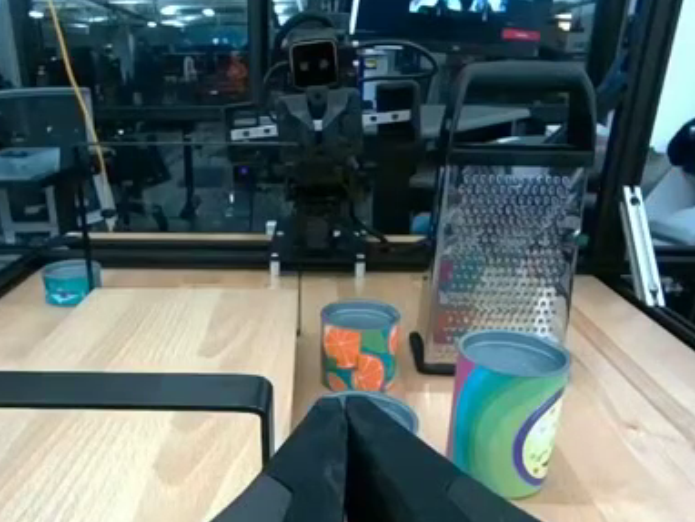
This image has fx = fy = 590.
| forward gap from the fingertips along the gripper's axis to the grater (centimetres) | 36 |
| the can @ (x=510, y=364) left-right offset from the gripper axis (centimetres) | 12 to the right |
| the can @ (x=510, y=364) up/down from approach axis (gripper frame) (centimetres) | 9 down |
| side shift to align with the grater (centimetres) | 16 to the right |
